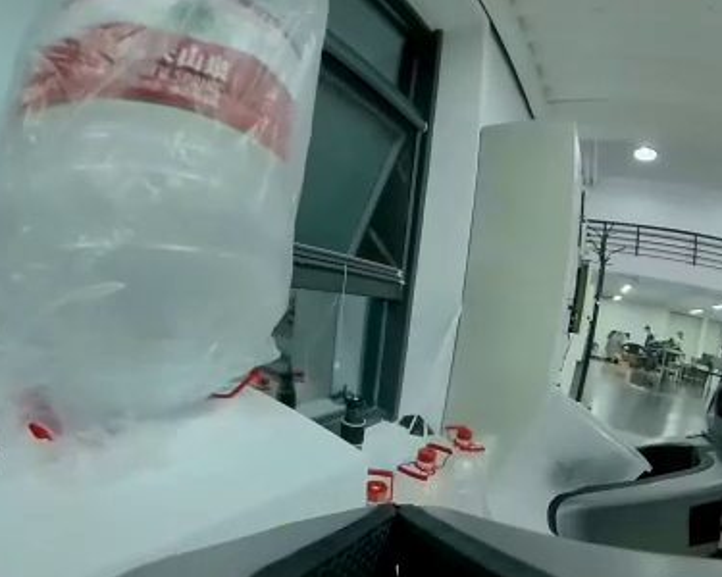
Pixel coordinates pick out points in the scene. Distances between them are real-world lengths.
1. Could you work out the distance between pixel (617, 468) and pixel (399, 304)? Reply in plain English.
From pixel (617, 468) to pixel (399, 304) it is 1.307 m.
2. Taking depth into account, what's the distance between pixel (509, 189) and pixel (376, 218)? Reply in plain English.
Measured point to point, pixel (509, 189) and pixel (376, 218) are 0.642 m apart.
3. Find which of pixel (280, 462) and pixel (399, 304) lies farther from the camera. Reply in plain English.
In this photo, of pixel (280, 462) and pixel (399, 304), the more distant one is pixel (399, 304).
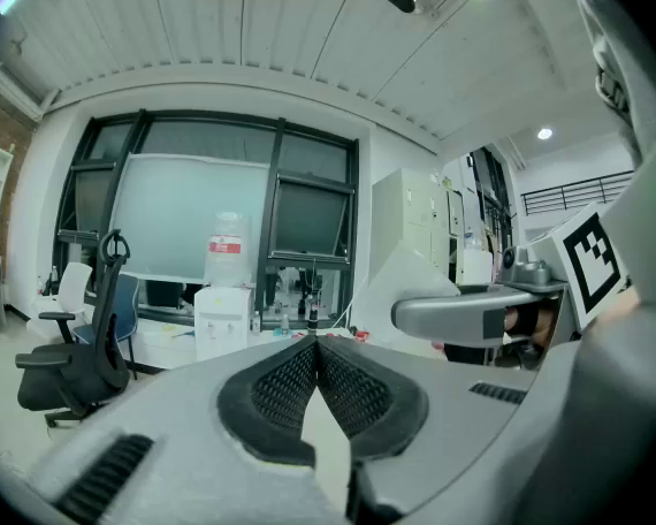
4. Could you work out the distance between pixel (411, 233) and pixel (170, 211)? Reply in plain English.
From pixel (411, 233) to pixel (170, 211) it is 2.108 m.
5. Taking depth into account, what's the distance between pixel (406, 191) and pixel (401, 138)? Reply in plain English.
Measured point to point, pixel (406, 191) and pixel (401, 138) are 1.181 m apart.
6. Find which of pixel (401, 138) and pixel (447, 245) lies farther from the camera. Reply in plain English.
In this photo, of pixel (401, 138) and pixel (447, 245), the more distant one is pixel (401, 138).
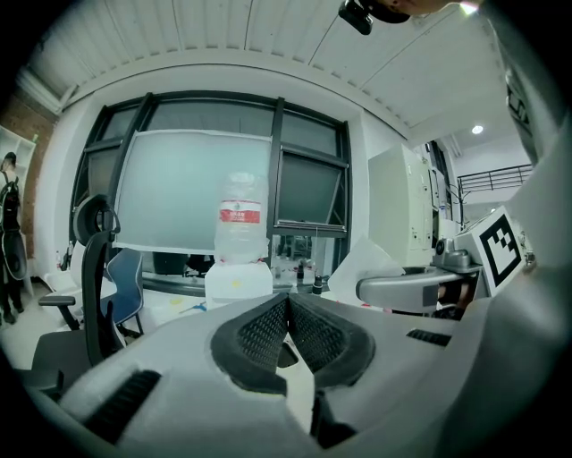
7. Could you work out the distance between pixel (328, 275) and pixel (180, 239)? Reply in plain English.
From pixel (328, 275) to pixel (180, 239) it is 1.769 m.
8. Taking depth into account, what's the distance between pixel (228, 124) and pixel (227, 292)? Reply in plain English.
Measured point to point, pixel (228, 124) and pixel (227, 292) are 1.619 m apart.
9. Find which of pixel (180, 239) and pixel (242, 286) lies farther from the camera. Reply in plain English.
In this photo, of pixel (180, 239) and pixel (242, 286), the more distant one is pixel (180, 239).
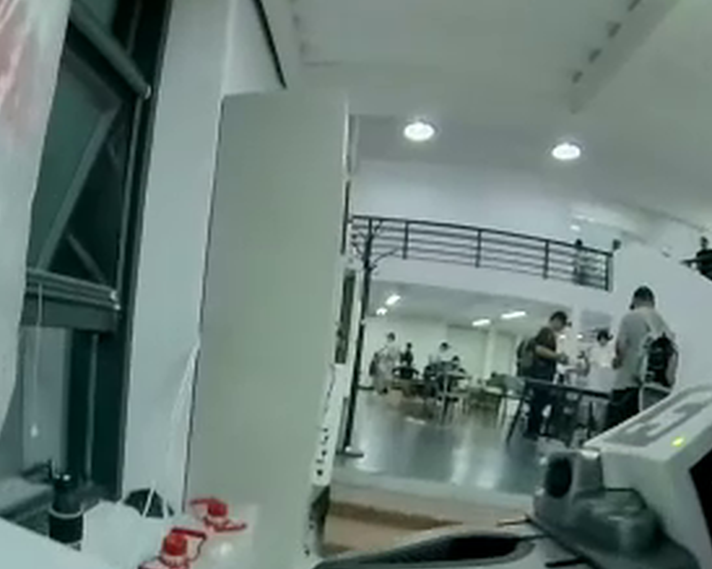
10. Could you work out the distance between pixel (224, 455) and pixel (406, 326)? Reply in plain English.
From pixel (224, 455) to pixel (406, 326) it is 5.700 m.
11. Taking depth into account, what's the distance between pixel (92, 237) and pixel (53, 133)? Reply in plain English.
Measured point to point, pixel (92, 237) and pixel (53, 133) are 0.368 m apart.
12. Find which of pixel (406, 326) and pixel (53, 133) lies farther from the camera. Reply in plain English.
In this photo, of pixel (406, 326) and pixel (53, 133), the more distant one is pixel (406, 326).
